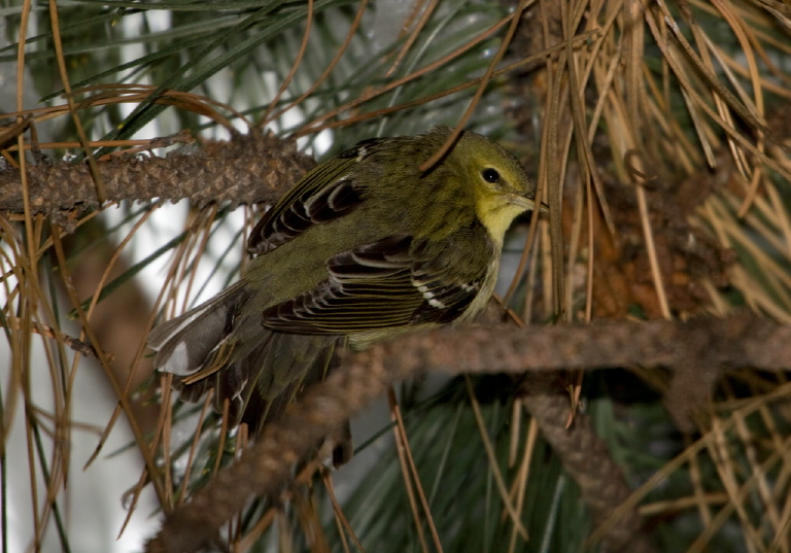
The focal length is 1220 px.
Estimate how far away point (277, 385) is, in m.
0.330
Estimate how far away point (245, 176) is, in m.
0.317
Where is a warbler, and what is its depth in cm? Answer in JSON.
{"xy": [349, 269], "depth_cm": 33.4}
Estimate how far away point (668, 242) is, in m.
0.337
